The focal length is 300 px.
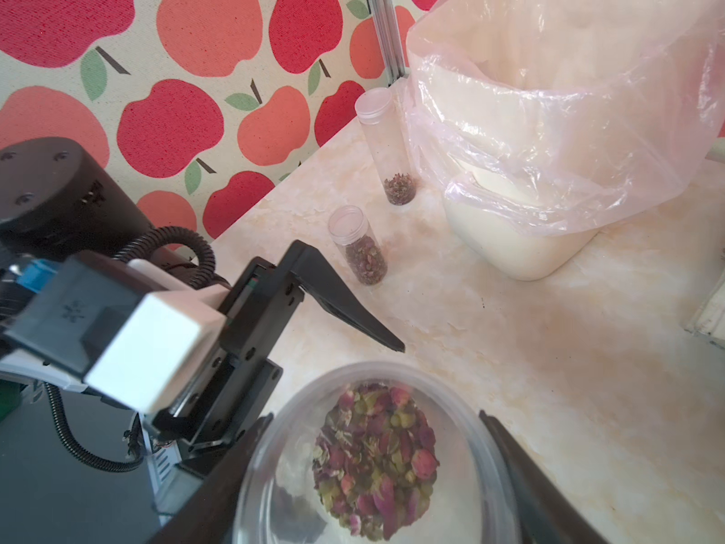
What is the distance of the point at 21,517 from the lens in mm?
485

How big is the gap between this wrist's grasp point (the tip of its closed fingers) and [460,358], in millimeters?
319

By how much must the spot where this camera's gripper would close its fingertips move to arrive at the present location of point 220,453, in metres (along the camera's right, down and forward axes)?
(-0.076, 0.037, 0.063)

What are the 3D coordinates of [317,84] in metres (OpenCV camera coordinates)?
(-0.103, -0.413, 0.707)

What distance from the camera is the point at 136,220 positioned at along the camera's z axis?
154mm

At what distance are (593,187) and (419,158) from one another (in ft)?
0.498

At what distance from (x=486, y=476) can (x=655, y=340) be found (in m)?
0.385

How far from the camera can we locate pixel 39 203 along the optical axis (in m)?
0.123

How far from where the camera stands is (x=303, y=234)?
594 mm

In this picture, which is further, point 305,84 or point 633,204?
point 305,84

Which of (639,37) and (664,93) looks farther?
(639,37)

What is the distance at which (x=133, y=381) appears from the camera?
0.314 ft

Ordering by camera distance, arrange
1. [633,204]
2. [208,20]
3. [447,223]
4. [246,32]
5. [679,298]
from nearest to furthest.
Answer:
[633,204], [679,298], [447,223], [208,20], [246,32]

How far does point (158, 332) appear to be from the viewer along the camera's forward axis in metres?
0.098

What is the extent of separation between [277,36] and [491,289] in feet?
2.013

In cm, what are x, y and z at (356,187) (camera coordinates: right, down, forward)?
(-1.0, -16.2, 61.4)

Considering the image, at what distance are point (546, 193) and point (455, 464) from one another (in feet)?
0.646

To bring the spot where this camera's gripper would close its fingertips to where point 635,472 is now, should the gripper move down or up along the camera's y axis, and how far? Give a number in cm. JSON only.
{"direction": "down", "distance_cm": 12.9}

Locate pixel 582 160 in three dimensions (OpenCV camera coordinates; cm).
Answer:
(15.1, -7.1, 20.0)

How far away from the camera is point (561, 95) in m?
0.186

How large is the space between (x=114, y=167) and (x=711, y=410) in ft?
2.876

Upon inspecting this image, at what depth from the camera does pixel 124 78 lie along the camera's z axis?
503 mm

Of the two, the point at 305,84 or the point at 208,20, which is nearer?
the point at 208,20

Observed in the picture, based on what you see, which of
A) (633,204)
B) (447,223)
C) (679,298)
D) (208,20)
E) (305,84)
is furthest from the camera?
(305,84)

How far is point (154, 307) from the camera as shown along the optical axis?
99 millimetres

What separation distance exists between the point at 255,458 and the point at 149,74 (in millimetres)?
655

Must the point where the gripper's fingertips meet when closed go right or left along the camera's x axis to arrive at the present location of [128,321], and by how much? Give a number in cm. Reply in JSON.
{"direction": "left", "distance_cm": 7.7}
